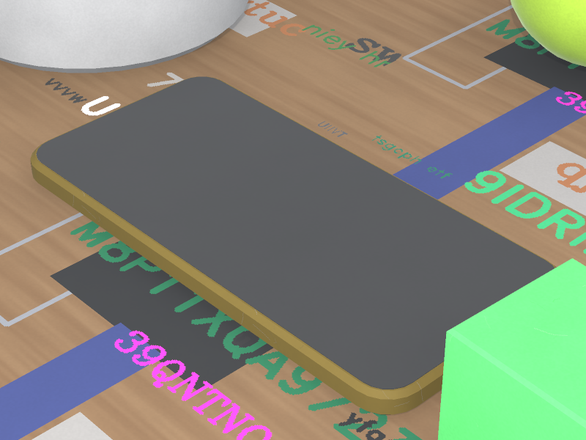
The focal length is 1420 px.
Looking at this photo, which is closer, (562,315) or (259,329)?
(562,315)

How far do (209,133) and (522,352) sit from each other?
0.544 feet

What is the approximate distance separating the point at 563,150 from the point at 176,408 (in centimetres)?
16.5

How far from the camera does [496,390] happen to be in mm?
308

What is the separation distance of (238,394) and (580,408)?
9.8cm

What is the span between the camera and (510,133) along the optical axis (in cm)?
45.9

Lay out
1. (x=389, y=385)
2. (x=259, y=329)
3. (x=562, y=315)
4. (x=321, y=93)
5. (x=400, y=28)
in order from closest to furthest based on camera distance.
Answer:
(x=562, y=315)
(x=389, y=385)
(x=259, y=329)
(x=321, y=93)
(x=400, y=28)

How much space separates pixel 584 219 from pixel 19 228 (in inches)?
6.55

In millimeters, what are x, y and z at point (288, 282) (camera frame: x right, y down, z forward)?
(-1, 17, 381)

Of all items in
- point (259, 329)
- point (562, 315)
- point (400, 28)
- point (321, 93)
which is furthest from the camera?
point (400, 28)

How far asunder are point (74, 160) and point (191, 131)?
0.126 feet

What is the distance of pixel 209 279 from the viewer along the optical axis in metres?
0.383

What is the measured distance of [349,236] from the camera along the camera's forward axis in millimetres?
399

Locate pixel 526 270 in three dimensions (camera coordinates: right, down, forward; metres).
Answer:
(0.063, 0.014, 0.386)

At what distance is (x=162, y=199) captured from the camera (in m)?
0.414

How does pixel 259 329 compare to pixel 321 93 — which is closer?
pixel 259 329

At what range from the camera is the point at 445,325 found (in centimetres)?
36.7

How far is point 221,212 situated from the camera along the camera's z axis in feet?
1.339

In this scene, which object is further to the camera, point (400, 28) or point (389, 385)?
point (400, 28)

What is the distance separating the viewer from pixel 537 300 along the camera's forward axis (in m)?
0.322

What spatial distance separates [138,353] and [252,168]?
81 millimetres

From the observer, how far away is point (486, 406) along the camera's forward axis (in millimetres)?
313

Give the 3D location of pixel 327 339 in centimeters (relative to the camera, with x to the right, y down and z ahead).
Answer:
(0.9, 3.0, 36.2)
